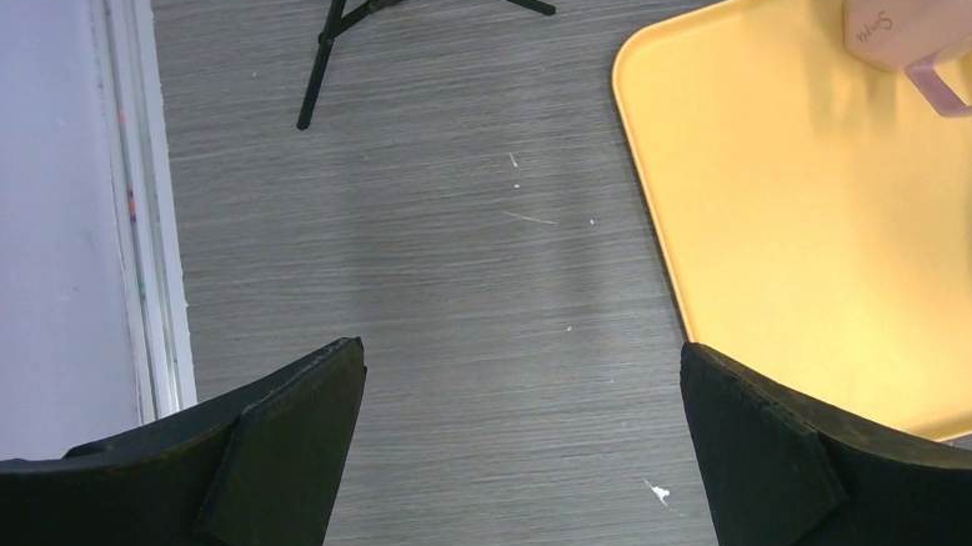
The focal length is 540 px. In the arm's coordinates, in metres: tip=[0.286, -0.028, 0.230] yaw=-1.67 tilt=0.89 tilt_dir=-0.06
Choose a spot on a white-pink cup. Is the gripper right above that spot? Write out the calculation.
White-pink cup: at (917, 23)
Going straight down, the gripper lands at: (543, 316)
Error right in the picture ~ 0.197 m
Error up in the picture ~ 0.155 m
Picture right, in the arm's axes = (cos(yaw), sin(yaw)) = (cos(-1.67), sin(-1.67)) = (-0.099, -0.995)
Picture up, in the arm's axes = (-sin(yaw), cos(yaw)) = (0.995, -0.099)
Move = error right * picture right + error up * picture up = 0.197 * (-0.099, -0.995) + 0.155 * (0.995, -0.099) = (0.135, -0.211) m
Target = tip + move = (0.286, -0.028) + (0.135, -0.211) = (0.421, -0.239) m
Length of the move = sqrt(0.135**2 + (-0.211)**2) = 0.250 m
Lined up (within 0.02 m)? 0.250 >= 0.02, so no
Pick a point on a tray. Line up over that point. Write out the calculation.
Tray: at (836, 201)
Going straight down, the gripper lands at: (543, 316)
Error right in the picture ~ 0.192 m
Error up in the picture ~ 0.075 m
Picture right, in the arm's axes = (cos(yaw), sin(yaw)) = (cos(-1.67), sin(-1.67)) = (-0.099, -0.995)
Picture up, in the arm's axes = (-sin(yaw), cos(yaw)) = (0.995, -0.099)
Move = error right * picture right + error up * picture up = 0.192 * (-0.099, -0.995) + 0.075 * (0.995, -0.099) = (0.056, -0.198) m
Target = tip + move = (0.286, -0.028) + (0.056, -0.198) = (0.342, -0.226) m
Length of the move = sqrt(0.056**2 + (-0.198)**2) = 0.206 m
Lined up before moving (within 0.02 m)? 0.206 >= 0.02, so no
